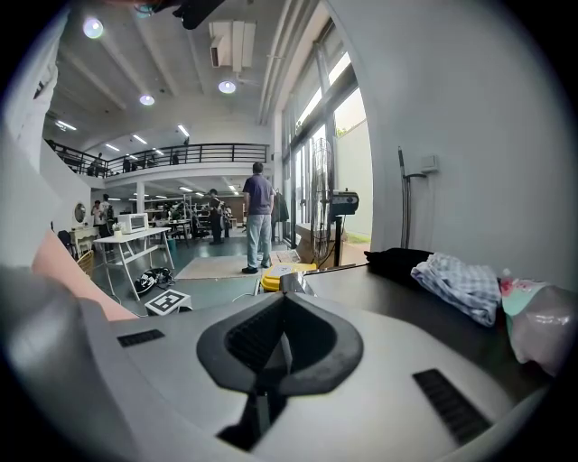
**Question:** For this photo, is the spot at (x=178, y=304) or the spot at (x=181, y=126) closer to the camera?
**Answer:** The spot at (x=178, y=304)

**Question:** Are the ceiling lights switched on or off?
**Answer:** On

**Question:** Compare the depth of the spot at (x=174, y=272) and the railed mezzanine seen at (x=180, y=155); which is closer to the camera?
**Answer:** The spot at (x=174, y=272)

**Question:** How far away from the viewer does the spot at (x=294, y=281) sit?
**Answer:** ~0.9 feet

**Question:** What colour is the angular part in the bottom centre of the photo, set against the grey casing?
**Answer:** Black

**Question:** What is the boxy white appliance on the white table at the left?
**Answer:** A microwave

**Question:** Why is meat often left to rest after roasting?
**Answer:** Resting helps the meat keep its juices when it is carved.

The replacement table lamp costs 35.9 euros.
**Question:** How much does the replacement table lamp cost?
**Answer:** 35.9 euros

